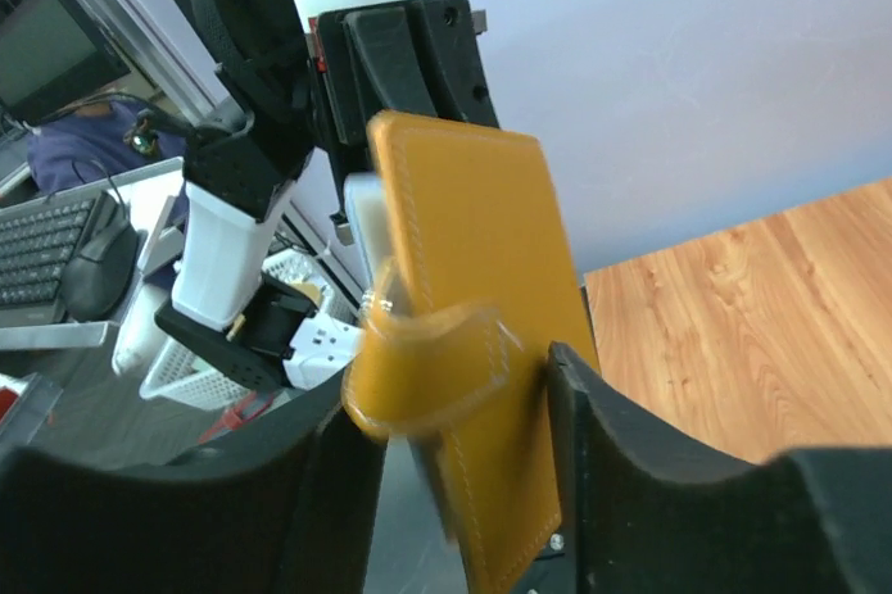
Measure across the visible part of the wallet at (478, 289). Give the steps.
Physical size ~ 10.4 cm
Endpoints: (454, 537), (494, 128)
Apparent size = sqrt((494 - 454)**2 + (537 - 128)**2) = 411 px
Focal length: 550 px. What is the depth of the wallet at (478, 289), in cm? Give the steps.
Distance from the camera = focal length * physical size / apparent size = 550 * 10.4 / 411 = 13.9 cm
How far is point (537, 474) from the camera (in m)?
0.14
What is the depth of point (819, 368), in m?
0.54
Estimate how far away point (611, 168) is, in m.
0.71
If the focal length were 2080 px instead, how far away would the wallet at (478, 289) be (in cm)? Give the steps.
Distance from the camera = focal length * physical size / apparent size = 2080 * 10.4 / 411 = 52.6 cm
